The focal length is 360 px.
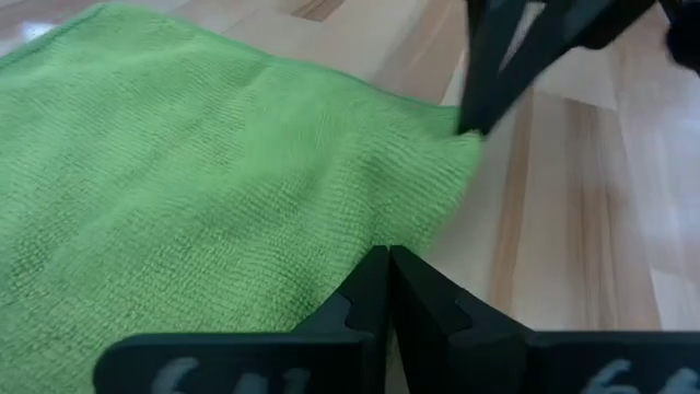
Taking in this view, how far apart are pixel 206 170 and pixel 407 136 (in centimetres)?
7.3

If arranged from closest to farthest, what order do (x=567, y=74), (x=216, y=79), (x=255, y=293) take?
(x=255, y=293) → (x=216, y=79) → (x=567, y=74)

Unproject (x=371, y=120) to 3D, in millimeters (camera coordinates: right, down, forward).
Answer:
(7, -31, 140)

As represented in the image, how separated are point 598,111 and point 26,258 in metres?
0.222

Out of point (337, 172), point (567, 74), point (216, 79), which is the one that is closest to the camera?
point (337, 172)

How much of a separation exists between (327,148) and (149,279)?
0.238 feet

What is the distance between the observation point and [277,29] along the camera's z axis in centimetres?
19.4

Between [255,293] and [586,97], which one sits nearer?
[255,293]

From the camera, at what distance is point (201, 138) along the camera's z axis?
13.6 centimetres

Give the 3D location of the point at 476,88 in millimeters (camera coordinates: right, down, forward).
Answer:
(41, -37, 117)

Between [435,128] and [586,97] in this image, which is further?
[586,97]

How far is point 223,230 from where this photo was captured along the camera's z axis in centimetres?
11.2

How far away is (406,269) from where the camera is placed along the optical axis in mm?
87

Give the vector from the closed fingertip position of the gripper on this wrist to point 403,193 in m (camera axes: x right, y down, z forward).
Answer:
(0.006, -0.021, 0.007)

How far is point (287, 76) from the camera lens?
164mm

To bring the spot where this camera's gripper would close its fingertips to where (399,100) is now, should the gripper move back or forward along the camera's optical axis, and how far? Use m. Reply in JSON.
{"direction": "forward", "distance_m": 0.045}

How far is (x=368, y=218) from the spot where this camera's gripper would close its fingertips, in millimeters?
15

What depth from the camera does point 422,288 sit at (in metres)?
0.075

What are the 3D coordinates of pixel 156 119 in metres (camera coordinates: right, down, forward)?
(-0.078, -0.032, 0.140)

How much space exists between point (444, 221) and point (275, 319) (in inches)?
2.32

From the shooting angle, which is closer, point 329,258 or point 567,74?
point 329,258

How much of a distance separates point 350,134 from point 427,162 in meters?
0.034

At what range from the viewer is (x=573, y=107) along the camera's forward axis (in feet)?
0.530

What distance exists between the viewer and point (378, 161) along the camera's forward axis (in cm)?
12.3

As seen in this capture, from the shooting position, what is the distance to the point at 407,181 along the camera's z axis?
0.117 meters

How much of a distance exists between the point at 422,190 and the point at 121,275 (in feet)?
0.305

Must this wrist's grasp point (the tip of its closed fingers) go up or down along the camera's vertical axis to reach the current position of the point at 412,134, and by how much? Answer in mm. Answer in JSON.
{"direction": "up", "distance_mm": 44}
